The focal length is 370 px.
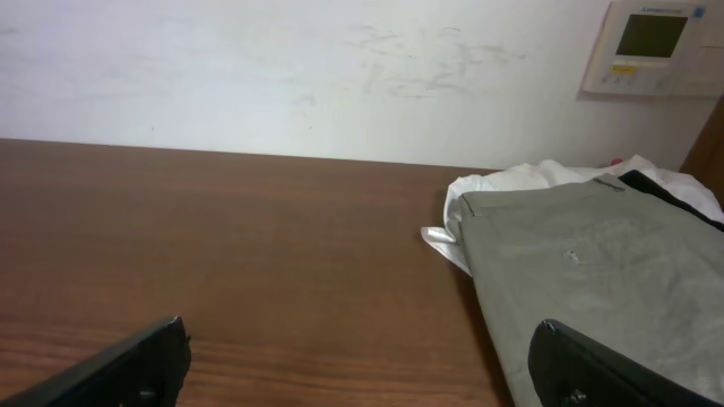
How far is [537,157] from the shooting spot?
661mm

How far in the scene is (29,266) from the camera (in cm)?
36.2

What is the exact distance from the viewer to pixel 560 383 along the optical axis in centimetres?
8.2

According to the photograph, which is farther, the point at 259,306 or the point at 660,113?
the point at 660,113

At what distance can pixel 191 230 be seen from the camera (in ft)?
1.410

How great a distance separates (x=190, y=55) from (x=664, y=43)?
743 mm

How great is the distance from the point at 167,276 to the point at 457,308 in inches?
11.15

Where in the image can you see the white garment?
(510, 185)

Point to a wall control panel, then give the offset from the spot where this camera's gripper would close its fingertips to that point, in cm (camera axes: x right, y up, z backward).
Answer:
(654, 45), offset (46.4, 28.0, -47.5)

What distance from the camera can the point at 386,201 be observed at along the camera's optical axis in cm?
51.5

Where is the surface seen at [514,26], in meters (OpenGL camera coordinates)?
(0.238, 0.269, -0.559)

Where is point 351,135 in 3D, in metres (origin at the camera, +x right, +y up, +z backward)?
(-0.013, 0.116, -0.636)

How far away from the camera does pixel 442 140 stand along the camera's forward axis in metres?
0.643

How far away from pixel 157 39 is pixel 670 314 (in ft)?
2.364

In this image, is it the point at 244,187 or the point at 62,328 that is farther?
the point at 244,187

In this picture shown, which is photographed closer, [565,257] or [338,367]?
[338,367]

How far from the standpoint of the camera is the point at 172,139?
636mm

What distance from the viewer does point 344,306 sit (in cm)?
33.8

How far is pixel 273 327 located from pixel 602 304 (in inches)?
11.63

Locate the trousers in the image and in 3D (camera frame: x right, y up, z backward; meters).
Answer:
(598, 282), at (0.233, -0.078, -0.353)
